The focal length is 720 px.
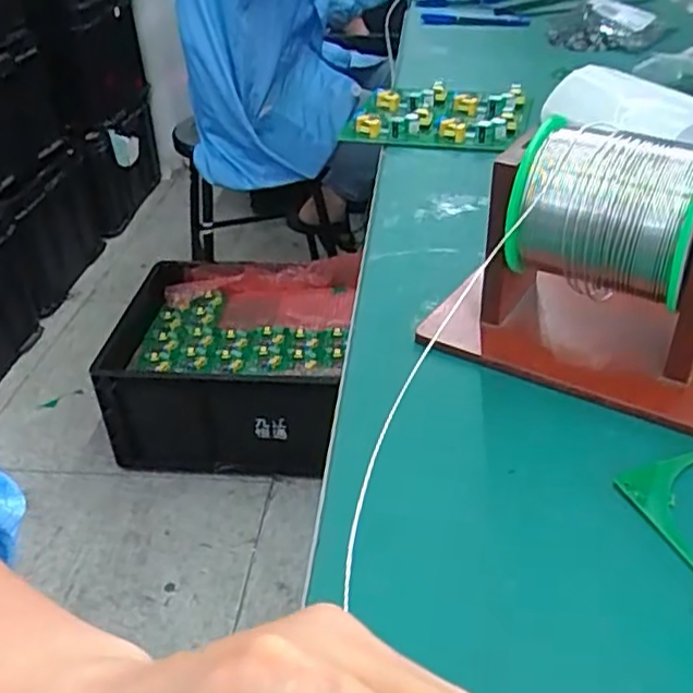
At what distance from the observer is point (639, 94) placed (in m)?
0.466

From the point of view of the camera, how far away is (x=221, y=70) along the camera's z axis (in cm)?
127.6

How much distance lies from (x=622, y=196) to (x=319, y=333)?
1.018m

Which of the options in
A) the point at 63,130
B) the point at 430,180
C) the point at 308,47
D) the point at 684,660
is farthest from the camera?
the point at 63,130

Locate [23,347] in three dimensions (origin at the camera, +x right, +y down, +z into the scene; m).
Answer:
(-0.740, 0.001, 1.643)

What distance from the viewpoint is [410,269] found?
0.402m

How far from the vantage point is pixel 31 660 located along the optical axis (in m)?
0.171

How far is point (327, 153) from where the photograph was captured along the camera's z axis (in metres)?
1.294

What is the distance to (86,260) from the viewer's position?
1.952m

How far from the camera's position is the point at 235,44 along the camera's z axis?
1.207m

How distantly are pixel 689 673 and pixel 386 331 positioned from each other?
20.0cm

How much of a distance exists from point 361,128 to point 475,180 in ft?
0.423

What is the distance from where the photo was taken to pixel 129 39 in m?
2.037

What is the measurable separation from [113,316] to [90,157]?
1.694ft

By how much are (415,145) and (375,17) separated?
130.6 cm

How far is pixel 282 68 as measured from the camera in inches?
47.81

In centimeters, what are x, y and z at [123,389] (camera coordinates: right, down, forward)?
(-38.0, 7.3, 122.3)

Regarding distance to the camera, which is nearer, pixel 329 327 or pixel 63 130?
pixel 329 327

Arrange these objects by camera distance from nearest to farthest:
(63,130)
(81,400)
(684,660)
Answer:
(684,660) → (81,400) → (63,130)

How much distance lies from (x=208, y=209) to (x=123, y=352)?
378 millimetres

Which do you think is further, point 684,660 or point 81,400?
point 81,400

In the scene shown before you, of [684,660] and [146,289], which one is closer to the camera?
[684,660]

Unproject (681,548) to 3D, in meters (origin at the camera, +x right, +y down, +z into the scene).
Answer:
(0.110, 0.066, 0.236)
